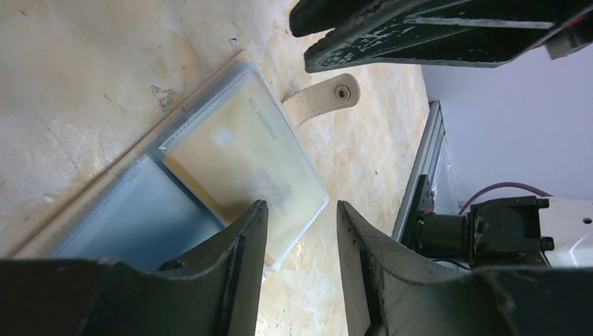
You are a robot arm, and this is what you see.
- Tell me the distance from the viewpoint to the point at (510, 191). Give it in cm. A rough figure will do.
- About 66 centimeters
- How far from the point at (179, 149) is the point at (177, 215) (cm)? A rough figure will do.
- About 3 centimeters
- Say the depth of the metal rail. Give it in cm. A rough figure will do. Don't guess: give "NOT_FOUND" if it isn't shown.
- About 50 centimeters
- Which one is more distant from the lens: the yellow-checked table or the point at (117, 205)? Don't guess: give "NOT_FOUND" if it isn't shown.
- NOT_FOUND
